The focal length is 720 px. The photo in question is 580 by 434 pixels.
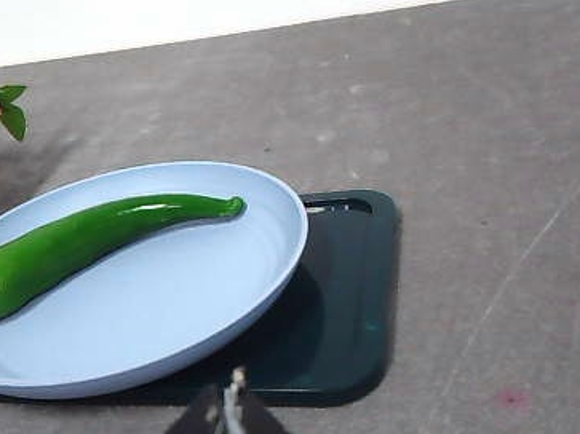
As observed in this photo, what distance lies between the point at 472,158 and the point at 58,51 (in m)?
0.493

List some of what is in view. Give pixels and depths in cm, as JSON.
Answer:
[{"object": "pepper", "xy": [83, 248], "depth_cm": 38.0}, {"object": "blue plate", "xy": [179, 316], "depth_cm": 33.9}, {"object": "dark tray", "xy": [350, 316], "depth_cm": 32.5}]

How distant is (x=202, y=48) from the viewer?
28.35 inches

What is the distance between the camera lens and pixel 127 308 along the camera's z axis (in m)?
0.351

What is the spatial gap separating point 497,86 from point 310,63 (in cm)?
17.3

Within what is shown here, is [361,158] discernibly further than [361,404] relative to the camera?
Yes

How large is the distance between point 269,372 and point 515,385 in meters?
0.096

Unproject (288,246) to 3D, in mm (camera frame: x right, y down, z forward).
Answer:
(-1, 15, 353)

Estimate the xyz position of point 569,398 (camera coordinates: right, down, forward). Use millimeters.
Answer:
(103, 67, 273)

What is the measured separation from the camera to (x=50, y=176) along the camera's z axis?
0.520 meters

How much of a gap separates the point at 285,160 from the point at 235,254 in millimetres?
120

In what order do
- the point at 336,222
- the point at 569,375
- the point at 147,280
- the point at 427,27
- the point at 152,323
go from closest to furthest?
the point at 569,375, the point at 152,323, the point at 147,280, the point at 336,222, the point at 427,27

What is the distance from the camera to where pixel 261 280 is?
348 mm

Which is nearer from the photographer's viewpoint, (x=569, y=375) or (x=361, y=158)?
(x=569, y=375)

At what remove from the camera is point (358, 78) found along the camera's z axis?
580 mm

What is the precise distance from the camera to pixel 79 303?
36.1cm

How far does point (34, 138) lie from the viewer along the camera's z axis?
1.937 ft

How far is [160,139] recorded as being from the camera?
54.2 cm
